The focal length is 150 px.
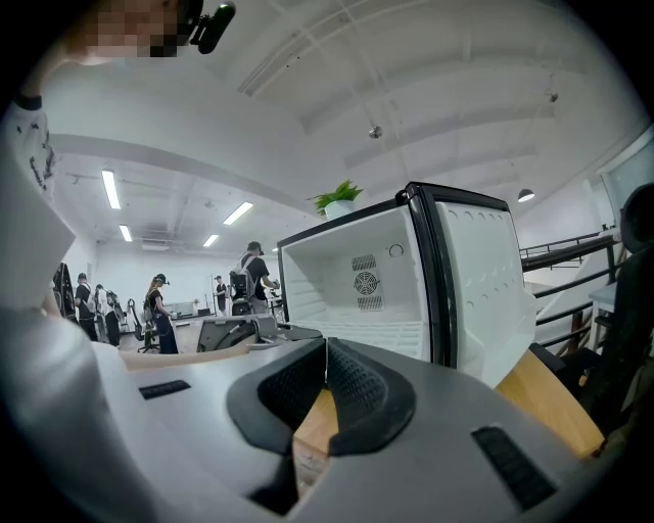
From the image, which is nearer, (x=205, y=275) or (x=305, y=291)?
(x=305, y=291)

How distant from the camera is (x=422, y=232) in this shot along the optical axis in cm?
23.5

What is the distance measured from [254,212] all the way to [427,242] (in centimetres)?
404.4

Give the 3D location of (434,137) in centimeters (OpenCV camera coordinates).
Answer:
(214.2, -246.5, 220.5)

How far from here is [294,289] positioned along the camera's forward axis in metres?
0.478

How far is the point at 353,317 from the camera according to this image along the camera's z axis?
547mm

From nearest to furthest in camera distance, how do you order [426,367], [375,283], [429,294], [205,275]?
1. [426,367]
2. [429,294]
3. [375,283]
4. [205,275]

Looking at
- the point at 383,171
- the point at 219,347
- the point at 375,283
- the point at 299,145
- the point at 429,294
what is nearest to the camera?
the point at 219,347

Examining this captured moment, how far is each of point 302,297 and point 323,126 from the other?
2.754 metres

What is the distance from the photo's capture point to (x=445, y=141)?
7.394 feet

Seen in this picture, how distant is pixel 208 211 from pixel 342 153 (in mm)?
3340

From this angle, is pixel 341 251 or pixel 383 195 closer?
pixel 341 251

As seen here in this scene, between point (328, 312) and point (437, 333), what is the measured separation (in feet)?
1.422

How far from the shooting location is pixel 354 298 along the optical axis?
0.548 m

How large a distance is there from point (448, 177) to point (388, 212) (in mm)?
4580

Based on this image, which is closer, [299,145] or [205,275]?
[299,145]

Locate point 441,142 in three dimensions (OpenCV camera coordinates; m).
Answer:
(2.386, -2.469, 2.290)

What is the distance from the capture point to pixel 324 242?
0.443 meters

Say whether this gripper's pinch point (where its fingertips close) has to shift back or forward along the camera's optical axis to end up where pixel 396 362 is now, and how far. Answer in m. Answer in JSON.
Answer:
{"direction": "back", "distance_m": 0.036}

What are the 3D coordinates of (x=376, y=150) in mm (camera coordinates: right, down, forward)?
(979, -2197, 2613)

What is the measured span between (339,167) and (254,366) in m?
3.508

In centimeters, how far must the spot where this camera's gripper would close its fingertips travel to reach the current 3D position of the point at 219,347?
17.2

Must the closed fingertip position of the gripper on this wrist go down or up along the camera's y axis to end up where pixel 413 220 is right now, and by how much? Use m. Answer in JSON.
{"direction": "up", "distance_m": 0.131}

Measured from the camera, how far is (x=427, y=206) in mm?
225

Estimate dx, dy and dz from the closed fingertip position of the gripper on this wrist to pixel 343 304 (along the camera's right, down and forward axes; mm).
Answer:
(69, 115, 462)

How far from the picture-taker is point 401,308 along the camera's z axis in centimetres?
45.6

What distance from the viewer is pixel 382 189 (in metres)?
3.747
